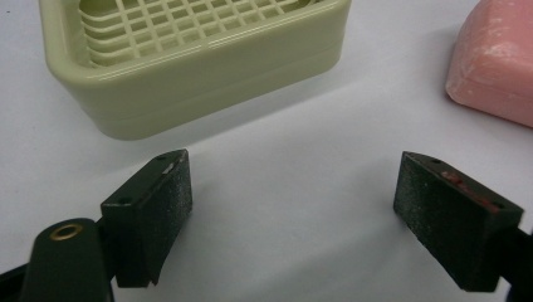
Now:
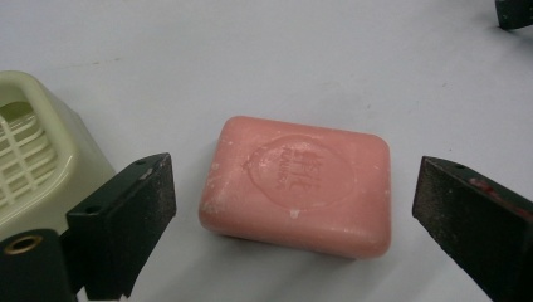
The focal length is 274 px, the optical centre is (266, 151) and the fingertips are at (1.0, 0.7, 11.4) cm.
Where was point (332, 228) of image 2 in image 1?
out of view
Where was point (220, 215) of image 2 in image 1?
[509, 60]
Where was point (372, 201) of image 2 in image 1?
out of view
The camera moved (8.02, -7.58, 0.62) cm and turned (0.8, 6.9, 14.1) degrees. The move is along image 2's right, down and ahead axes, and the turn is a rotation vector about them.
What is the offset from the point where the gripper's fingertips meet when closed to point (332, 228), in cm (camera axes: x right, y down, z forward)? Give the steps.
In image 1: out of view, so can't triangulate
Depth by eye ≈ 10.1 cm
Right of the camera = (x − centre x) × depth ÷ focal length = (332 − 266) × 10.1 ÷ 274 = 2.4 cm
Down from the camera = (y − centre y) × depth ÷ focal length = (228 − 151) × 10.1 ÷ 274 = 2.8 cm
From the fingertips = (right, down, depth) − fingertips = (2.4, 2.8, 10.1) − (1.0, 0.7, 11.4) = (1.4, 2.1, -1.3) cm
Is that point where the fingertips would close? maybe
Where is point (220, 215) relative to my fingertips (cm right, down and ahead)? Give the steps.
In image 1: (509, 60)
Lens distortion: small
Without the rotation = (509, 60) rotated by (-0.8, -6.9, -14.1) degrees = (429, 24)
Disparity in x = 429 − 220 = 209 px
Pixels from centre = 429 − 266 = 163 px
Depth = (focal length × move right − pixels from centre × move ahead) ÷ disparity = (274 × 8.02 − 163 × 0.62) ÷ 209 = (2197.48 − 101.06) ÷ 209 = 2096.42 ÷ 209 = 10.0 cm
Right of the camera = (x − centre x) × depth ÷ focal length = (220 − 266) × 10.0 ÷ 274 = -1.7 cm
Down from the camera = (y − centre y) × depth ÷ focal length = (215 − 151) × 10.0 ÷ 274 = 2.3 cm
From the fingertips = (right, down, depth) − fingertips = (-1.7, 2.3, 10.0) − (1.0, 0.7, 11.4) = (-2.7, 1.6, -1.4) cm
Is that point where the fingertips would close? maybe
